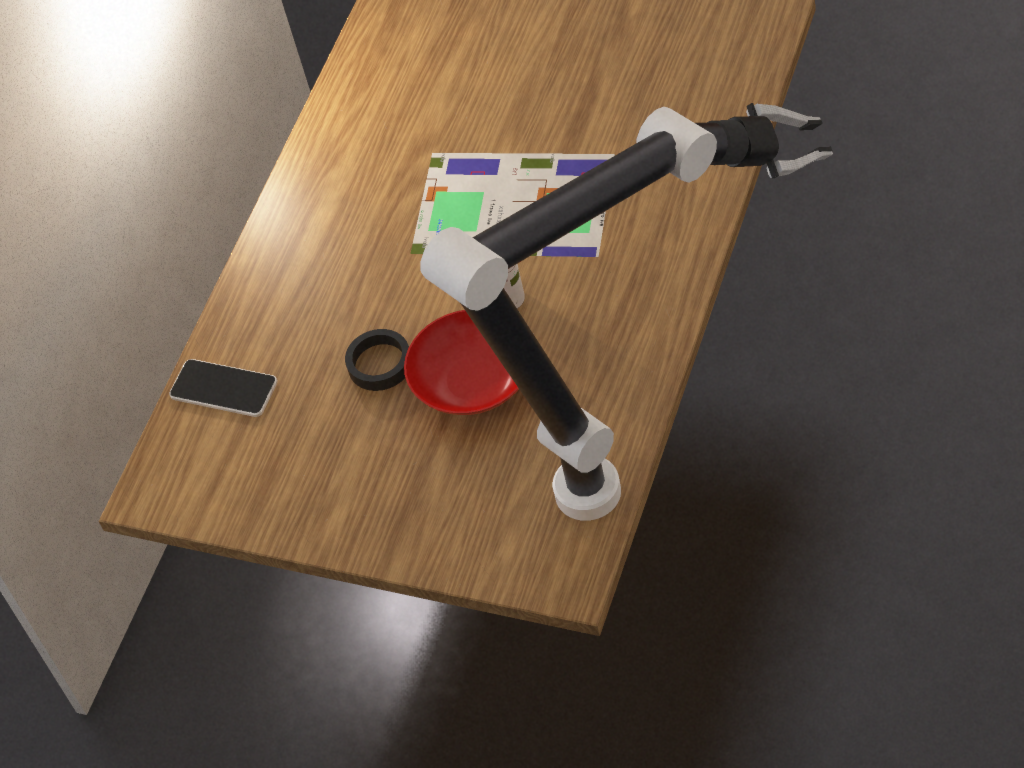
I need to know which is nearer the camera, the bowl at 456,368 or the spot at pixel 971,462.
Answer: Closer: the bowl at 456,368
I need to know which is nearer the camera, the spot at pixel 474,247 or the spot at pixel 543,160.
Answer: The spot at pixel 474,247 is the nearer one.
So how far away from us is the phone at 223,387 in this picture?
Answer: It's 348 centimetres away.
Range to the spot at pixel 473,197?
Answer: Estimated at 364 centimetres.
